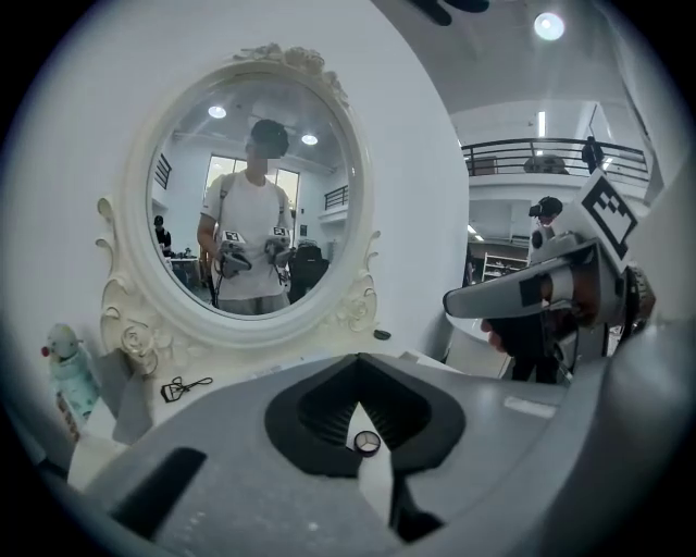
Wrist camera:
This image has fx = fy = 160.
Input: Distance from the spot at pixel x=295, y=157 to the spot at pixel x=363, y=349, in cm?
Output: About 51.6 cm.
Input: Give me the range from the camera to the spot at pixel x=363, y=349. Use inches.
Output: About 16.7 in.
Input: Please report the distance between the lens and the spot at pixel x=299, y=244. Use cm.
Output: About 37.6 cm.
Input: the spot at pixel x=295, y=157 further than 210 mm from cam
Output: Yes.
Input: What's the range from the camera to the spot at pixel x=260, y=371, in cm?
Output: About 27.1 cm.
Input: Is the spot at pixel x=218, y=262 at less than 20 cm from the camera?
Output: No.
